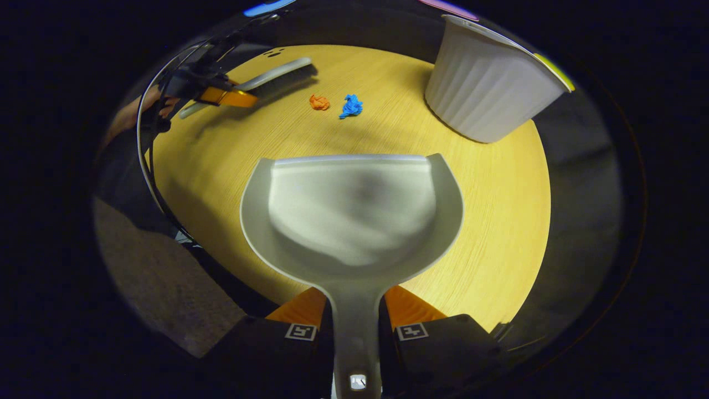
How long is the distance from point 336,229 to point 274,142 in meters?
0.201

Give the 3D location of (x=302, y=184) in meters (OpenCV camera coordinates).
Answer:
(-0.059, -0.024, 0.188)

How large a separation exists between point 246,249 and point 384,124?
0.305 m

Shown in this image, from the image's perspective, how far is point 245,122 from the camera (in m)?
0.266

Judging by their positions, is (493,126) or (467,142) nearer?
(493,126)

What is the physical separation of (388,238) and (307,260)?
0.082m

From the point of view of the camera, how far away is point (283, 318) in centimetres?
7.7

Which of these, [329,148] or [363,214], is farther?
[329,148]

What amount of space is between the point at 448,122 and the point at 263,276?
0.406 meters

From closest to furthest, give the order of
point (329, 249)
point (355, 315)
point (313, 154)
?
point (355, 315), point (329, 249), point (313, 154)

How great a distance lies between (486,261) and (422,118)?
291mm

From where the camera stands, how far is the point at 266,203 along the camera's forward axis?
0.176m

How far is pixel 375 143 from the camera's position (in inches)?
9.91

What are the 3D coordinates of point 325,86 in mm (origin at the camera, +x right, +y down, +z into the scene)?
(-62, -276, 285)

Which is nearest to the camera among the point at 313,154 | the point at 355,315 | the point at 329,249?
the point at 355,315

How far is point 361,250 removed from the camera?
165mm

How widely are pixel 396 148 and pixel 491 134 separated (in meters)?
0.182

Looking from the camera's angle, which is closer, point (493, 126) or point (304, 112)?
point (493, 126)

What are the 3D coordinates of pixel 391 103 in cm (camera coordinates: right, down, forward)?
(6.6, -20.8, 27.2)

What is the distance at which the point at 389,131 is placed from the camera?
25.7 centimetres

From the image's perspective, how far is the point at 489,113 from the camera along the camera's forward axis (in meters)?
0.171

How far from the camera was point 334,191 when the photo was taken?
0.186 metres

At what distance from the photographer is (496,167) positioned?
0.798ft
